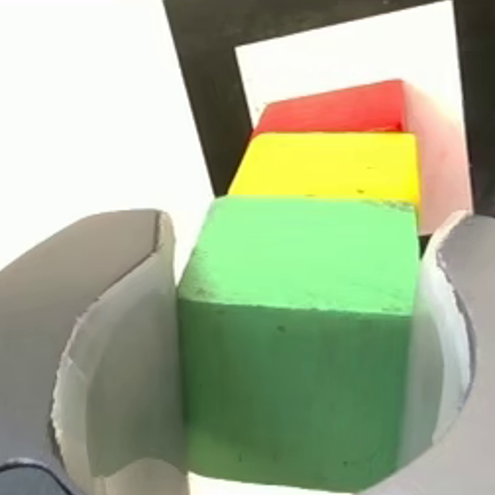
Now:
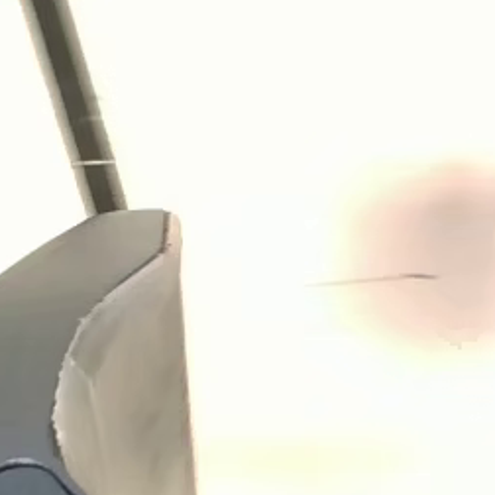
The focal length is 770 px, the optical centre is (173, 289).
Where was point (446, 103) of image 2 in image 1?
[92, 147]
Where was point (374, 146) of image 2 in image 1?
[32, 194]
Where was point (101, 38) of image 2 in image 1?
out of view
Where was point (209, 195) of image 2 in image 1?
out of view
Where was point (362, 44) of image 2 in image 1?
out of view
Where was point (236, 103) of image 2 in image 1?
out of view
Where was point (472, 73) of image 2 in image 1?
[110, 115]
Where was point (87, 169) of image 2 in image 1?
out of view
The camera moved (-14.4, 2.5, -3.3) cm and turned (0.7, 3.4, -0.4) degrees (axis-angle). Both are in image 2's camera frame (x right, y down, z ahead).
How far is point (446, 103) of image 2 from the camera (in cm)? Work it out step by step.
In image 1: (92, 147)
Lens distortion: small
Without the rotation = (92, 147) rotated by (-0.7, -3.4, 0.4) degrees = (47, 155)
Shift in x = 47 − 446 = -399 px
Pixels from centre = 47 − 173 = -126 px
Depth = (focal length × move right − pixels from centre × move ahead) ÷ shift = (770 × (-14.4) − (-126) × (-3.3)) ÷ (-399) = (-11088 − 415.8) ÷ (-399) = -11503.8 ÷ (-399) = 28.8 cm
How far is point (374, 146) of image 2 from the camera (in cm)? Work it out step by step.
In image 1: (32, 194)
Lens distortion: small
Without the rotation = (32, 194) rotated by (-0.7, -3.4, 0.4) degrees = (-15, 201)
Shift in x = -15 − 374 = -389 px
Pixels from centre = -15 − 173 = -188 px
Depth = (focal length × move right − pixels from centre × move ahead) ÷ shift = (770 × (-14.4) − (-188) × (-3.3)) ÷ (-389) = (-11088 − 620.4) ÷ (-389) = -11708.4 ÷ (-389) = 30.1 cm
